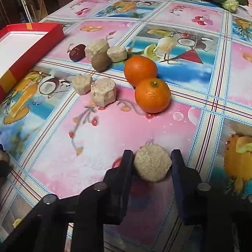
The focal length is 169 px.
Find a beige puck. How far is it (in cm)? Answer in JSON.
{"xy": [152, 163], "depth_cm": 11.4}
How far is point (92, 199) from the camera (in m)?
0.068
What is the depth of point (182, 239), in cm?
9.2
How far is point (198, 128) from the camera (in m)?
0.146
